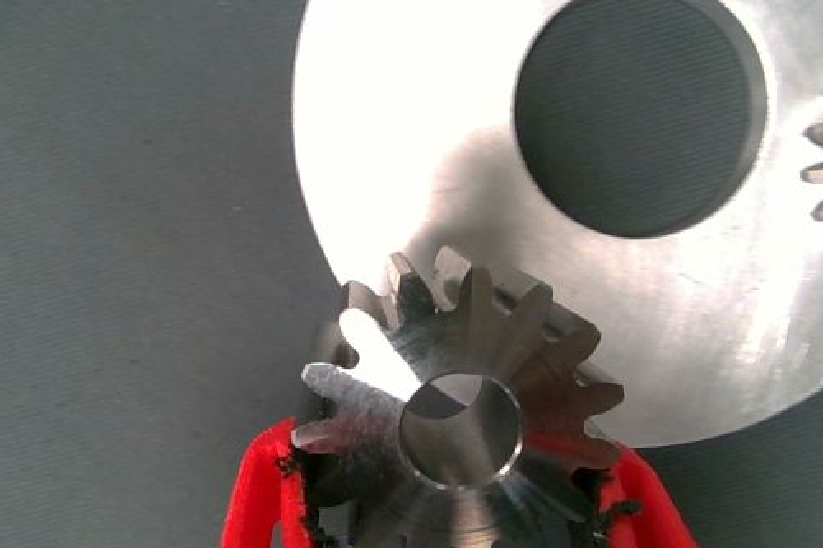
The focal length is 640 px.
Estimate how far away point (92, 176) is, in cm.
13.4
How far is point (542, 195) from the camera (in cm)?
13.0
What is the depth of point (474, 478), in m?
0.080
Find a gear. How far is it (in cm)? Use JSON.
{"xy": [478, 366], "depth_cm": 7.9}
